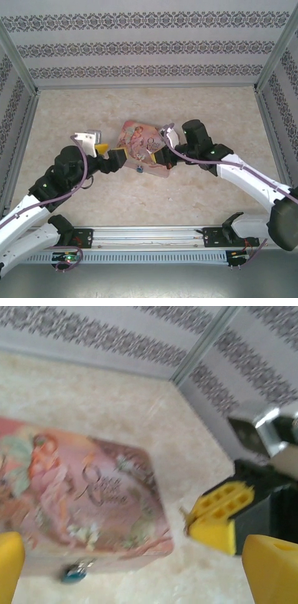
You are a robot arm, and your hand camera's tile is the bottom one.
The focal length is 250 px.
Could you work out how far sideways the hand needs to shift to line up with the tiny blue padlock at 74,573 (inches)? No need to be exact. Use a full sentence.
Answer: To be in line with the tiny blue padlock at 74,573, the fingertips should slide 3 in to the left.
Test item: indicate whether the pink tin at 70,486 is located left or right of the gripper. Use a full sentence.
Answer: Horizontally, the pink tin at 70,486 is offset from the gripper to the left.
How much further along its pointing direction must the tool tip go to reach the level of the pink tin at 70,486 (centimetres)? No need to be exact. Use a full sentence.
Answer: The forward offset of the pink tin at 70,486 from the gripper's fingertips along the approach axis is 19 cm.
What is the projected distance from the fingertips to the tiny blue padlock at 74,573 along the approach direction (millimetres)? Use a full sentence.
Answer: The along-axis distance from the fingertips to the tiny blue padlock at 74,573 works out to 123 mm.
